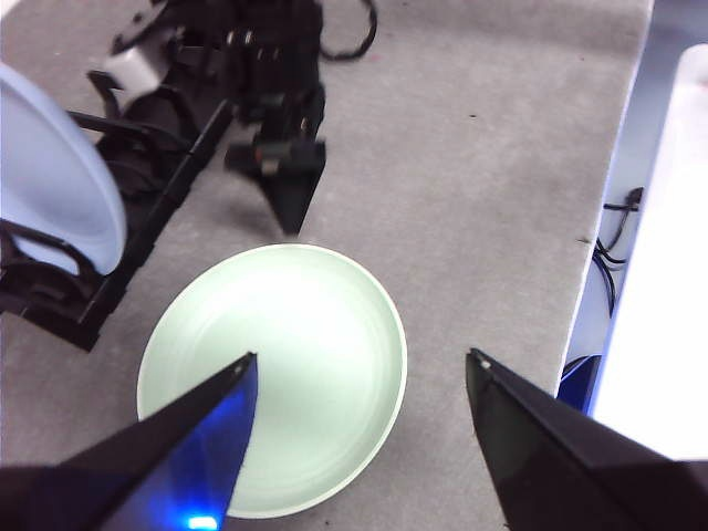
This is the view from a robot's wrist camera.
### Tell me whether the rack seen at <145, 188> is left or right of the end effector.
left

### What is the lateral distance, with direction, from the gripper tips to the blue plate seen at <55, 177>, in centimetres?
left by 24.4 centimetres

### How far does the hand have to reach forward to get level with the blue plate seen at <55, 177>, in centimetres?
28.6 centimetres

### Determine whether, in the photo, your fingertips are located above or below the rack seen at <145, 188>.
below

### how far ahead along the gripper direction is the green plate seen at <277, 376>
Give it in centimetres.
22.3 centimetres

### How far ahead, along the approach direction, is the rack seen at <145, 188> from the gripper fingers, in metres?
0.355 metres

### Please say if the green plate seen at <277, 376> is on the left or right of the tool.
left

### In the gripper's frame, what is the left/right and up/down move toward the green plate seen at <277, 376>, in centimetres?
left by 6.7 centimetres, down by 14.7 centimetres

